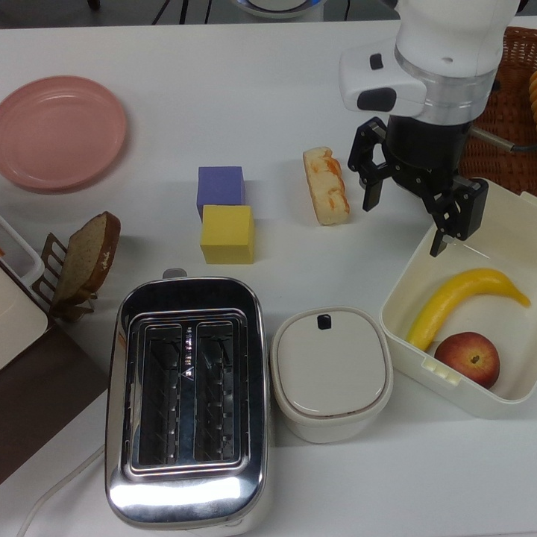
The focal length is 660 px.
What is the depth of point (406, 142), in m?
0.590
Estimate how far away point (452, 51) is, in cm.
50.7
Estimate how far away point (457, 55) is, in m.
0.509
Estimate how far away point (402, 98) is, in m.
0.543
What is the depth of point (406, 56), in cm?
53.2
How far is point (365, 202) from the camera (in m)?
0.717
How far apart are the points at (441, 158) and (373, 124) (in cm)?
9.7
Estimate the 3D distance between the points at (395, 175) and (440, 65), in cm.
16.1
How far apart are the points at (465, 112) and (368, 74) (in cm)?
8.6
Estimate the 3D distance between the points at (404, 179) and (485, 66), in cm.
15.9
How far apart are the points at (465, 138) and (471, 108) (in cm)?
4.9
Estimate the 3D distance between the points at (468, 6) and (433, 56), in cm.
4.9
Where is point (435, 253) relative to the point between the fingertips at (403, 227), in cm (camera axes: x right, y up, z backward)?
3.0, -2.9, 2.7
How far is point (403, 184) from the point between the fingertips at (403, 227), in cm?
6.6
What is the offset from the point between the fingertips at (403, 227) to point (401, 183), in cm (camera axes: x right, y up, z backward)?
-0.7, 4.0, 5.3
